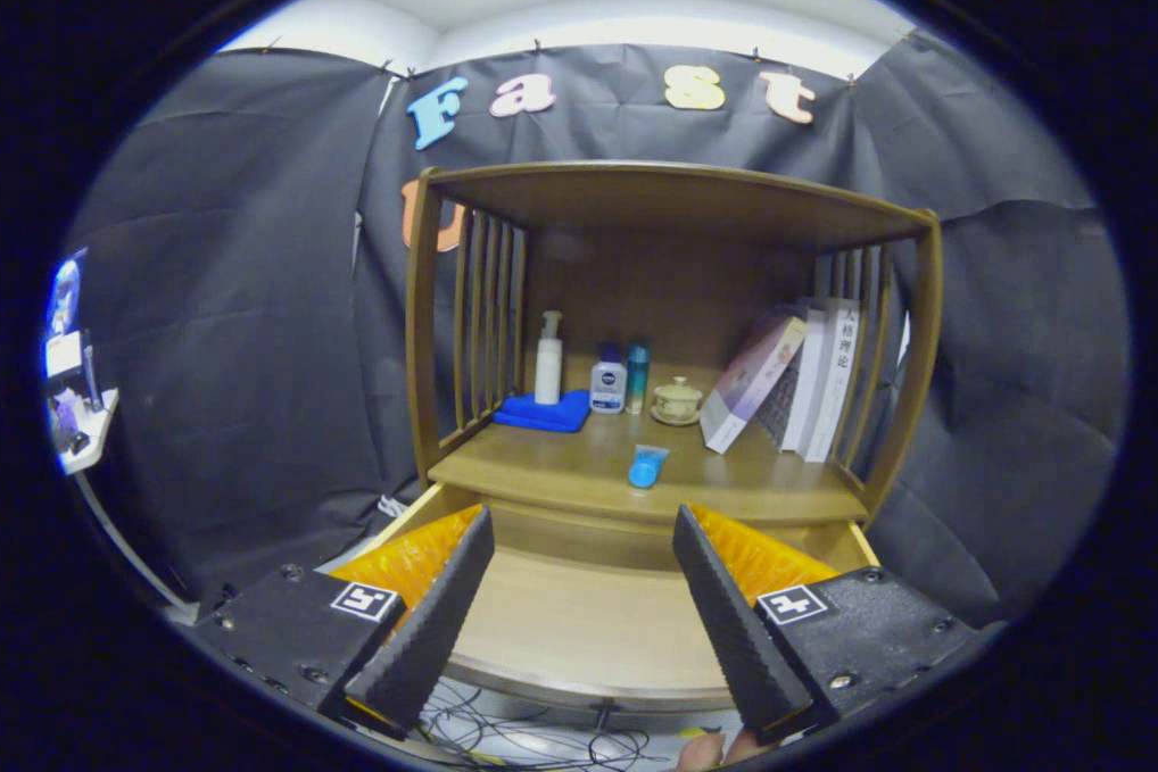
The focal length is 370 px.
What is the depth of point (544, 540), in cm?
43.2
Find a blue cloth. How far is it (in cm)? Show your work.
Location: (561, 417)
Endpoints: (498, 411), (588, 411)
Size in pixels = 588 − 498 = 90 px
Actual size ≈ 14.6 cm
Depth = focal length × actual size / size in pixels = 370 × 14.6 / 90 = 60.0 cm
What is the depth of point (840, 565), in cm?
28.9
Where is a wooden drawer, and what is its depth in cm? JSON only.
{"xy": [580, 637], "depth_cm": 26.8}
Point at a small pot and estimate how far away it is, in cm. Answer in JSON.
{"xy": [677, 398], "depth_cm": 58.0}
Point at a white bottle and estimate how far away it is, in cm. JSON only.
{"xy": [551, 347], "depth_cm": 63.5}
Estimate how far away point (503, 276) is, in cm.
55.9
